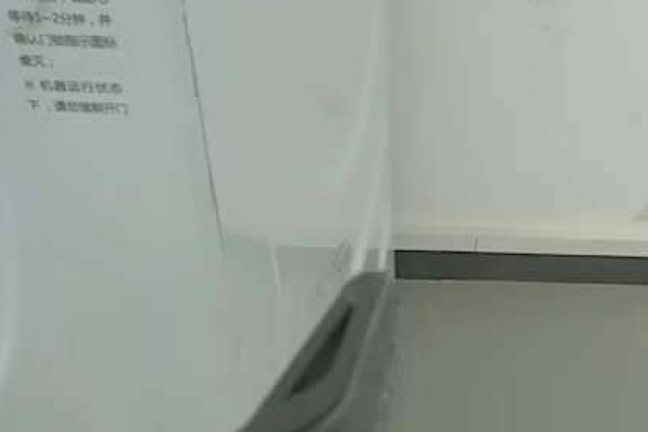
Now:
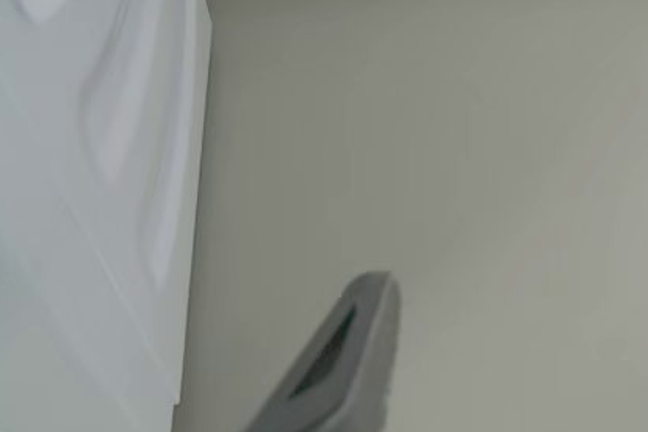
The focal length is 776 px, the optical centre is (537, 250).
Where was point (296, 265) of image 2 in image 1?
out of view
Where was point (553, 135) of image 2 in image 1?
out of view
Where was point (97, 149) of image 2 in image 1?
out of view
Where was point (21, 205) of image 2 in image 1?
out of view
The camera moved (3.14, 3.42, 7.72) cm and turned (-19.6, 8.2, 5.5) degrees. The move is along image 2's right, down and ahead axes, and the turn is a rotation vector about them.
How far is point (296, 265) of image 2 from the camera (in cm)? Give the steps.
Same point in image 1: out of view, so can't triangulate
Depth by eye ~ 60.9 cm
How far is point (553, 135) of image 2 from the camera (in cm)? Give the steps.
Same point in image 1: out of view, so can't triangulate
Depth by eye ~ 72.5 cm
